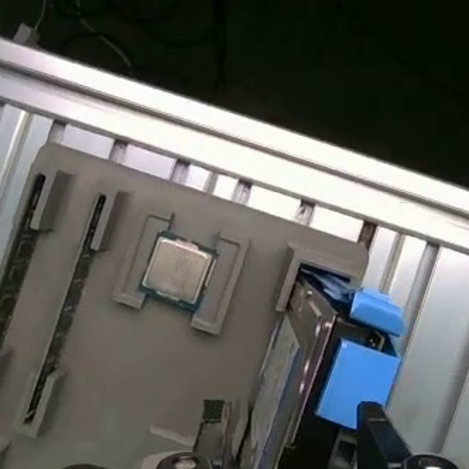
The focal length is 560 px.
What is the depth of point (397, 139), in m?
1.176
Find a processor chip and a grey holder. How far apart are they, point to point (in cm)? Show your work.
Processor chip: at (178, 271), depth ≈ 31.9 cm
Grey holder: at (88, 290), depth ≈ 33.2 cm
Gap across the image ≈ 5.7 cm
Depth gap = 33.2 - 31.9 = 1.3 cm
Distance = sqrt(gap across the image^2 + depth gap^2) = sqrt(5.7^2 + 1.3^2) = 5.8 cm
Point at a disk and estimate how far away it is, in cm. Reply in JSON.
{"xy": [358, 377], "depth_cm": 17.9}
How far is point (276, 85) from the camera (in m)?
1.176
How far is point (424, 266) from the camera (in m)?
0.341
